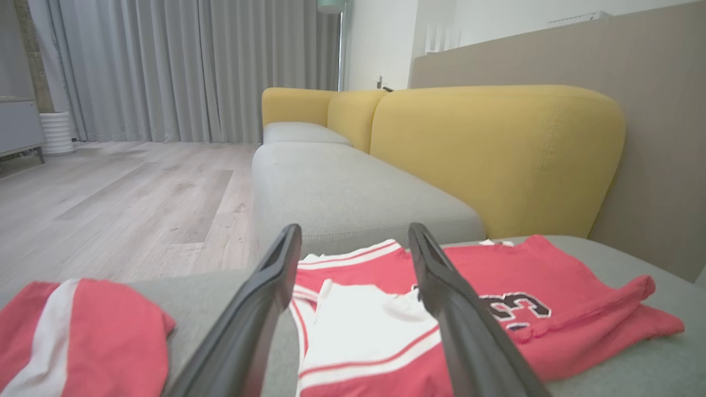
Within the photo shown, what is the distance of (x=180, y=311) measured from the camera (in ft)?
0.911

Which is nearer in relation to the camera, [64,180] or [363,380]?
[363,380]

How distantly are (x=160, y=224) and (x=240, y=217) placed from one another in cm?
35.4

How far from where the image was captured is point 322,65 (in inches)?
129.26

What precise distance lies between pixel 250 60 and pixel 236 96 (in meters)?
0.427

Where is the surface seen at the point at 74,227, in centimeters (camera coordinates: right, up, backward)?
(-122.8, -7.6, -113.2)

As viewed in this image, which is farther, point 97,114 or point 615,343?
point 97,114

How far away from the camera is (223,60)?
2.952m

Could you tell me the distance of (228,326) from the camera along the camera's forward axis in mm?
64

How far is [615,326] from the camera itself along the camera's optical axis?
263 millimetres

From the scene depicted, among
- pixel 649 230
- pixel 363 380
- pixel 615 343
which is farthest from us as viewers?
pixel 649 230

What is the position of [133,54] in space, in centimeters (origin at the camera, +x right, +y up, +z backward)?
(-226.8, 161.9, -267.1)

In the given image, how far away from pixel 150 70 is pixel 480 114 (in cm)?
344.3

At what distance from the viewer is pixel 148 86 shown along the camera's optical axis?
9.244 feet

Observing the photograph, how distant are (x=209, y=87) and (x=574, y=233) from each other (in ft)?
11.527

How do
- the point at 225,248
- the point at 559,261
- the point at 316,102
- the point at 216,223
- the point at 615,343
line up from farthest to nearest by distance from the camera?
the point at 316,102 > the point at 216,223 > the point at 225,248 > the point at 559,261 > the point at 615,343

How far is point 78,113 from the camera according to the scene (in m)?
2.693

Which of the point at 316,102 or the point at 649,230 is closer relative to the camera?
the point at 649,230

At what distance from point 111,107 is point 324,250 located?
357.3cm

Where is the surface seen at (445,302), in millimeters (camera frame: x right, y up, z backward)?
(26, -26, -76)

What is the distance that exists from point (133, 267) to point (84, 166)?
1.722 meters

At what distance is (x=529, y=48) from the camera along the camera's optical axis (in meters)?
0.950

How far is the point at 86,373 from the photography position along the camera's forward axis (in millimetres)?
178
